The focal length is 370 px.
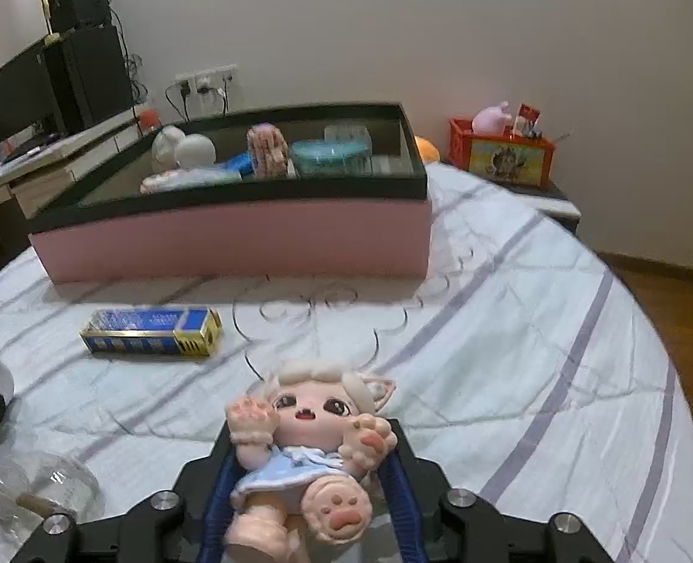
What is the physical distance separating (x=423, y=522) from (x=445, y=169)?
331mm

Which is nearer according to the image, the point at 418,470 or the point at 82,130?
the point at 418,470

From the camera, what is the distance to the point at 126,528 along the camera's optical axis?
0.053 meters

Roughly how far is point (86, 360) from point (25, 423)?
51mm

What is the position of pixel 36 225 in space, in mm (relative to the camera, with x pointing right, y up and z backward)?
(-224, 52, -205)

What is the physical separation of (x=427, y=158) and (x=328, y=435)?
3.458ft

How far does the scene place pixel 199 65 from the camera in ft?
3.780

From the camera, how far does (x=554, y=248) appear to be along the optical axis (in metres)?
0.231

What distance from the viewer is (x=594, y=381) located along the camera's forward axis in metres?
0.142

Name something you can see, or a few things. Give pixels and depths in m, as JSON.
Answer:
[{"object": "light blue dress", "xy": [311, 455], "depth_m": 0.089}, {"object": "teal plastic case", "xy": [332, 157], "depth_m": 0.280}]

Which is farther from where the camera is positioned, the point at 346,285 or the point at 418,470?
the point at 346,285

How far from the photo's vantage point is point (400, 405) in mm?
140

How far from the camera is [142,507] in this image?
0.199 ft

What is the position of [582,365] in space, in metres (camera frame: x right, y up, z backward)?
(0.113, -0.035, -0.149)

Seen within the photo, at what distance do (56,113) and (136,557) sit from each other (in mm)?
1414

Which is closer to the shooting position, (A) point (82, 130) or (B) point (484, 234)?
(B) point (484, 234)

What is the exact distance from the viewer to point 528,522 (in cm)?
6.5

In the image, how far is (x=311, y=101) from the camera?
1.238 metres
